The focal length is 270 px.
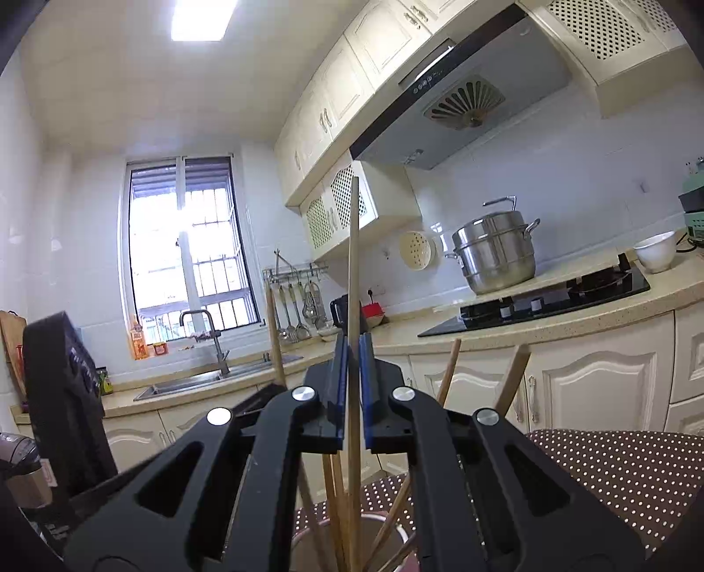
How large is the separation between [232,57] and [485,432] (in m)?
1.703

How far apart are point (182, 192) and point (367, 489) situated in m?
2.003

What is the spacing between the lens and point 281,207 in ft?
6.181

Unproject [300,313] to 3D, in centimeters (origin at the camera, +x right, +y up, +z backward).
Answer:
(-35.0, -27.6, -174.2)

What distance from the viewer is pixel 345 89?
112.6 centimetres

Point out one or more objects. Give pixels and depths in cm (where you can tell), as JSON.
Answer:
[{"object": "black stove", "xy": [550, 304]}, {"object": "beige counter", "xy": [550, 326], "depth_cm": 47.7}]

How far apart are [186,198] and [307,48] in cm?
129.8

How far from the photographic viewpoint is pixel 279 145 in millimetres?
1851

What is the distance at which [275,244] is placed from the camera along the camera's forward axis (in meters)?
1.794

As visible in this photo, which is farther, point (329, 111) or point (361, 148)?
point (329, 111)

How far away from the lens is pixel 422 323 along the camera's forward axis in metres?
1.207

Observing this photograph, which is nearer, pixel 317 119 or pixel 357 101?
pixel 357 101

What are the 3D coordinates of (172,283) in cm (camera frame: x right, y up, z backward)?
(-117.1, -7.5, -147.6)

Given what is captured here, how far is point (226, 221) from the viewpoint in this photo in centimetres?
178.8

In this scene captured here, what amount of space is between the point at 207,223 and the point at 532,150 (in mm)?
1973

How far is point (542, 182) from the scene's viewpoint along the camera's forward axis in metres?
0.877

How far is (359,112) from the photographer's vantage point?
43.01 inches

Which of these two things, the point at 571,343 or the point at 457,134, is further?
the point at 457,134
